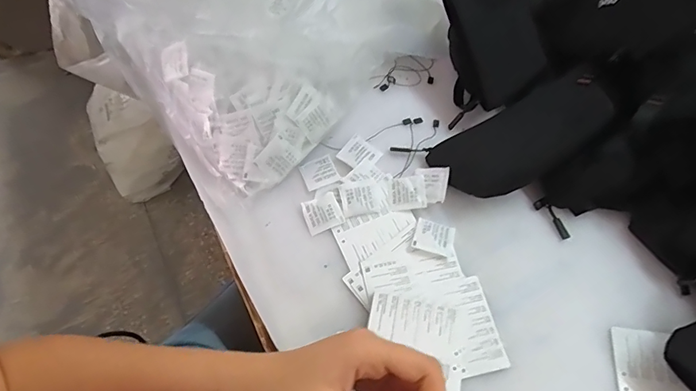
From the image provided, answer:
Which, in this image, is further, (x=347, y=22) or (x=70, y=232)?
(x=70, y=232)

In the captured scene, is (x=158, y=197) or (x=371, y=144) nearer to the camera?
(x=371, y=144)

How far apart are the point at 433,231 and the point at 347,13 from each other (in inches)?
9.95

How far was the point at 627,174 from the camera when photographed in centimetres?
45.7

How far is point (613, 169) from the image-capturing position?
1.511 feet

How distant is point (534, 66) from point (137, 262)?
3.783 feet

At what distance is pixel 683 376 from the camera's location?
39.3cm

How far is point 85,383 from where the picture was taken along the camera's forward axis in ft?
0.952

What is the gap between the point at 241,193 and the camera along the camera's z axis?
0.491 m

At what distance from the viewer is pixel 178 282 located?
1.216 meters

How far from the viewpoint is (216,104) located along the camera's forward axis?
48.0 cm

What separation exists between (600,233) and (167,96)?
516 millimetres

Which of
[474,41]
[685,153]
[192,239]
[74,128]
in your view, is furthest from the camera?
[74,128]

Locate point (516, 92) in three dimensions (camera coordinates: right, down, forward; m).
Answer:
(0.194, -0.118, 0.520)

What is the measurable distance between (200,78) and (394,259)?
0.295 meters

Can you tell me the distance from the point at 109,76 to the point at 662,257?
1.052 m

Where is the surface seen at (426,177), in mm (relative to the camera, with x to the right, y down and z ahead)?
(88, -20, 501)

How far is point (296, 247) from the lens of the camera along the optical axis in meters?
0.472

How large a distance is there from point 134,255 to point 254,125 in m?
0.967

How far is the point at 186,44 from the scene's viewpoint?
0.505m

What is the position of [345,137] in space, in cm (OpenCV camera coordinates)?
(-0.3, -7.0, 52.9)

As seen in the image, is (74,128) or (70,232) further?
(74,128)

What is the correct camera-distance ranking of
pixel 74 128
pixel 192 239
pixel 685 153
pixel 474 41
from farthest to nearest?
1. pixel 74 128
2. pixel 192 239
3. pixel 474 41
4. pixel 685 153
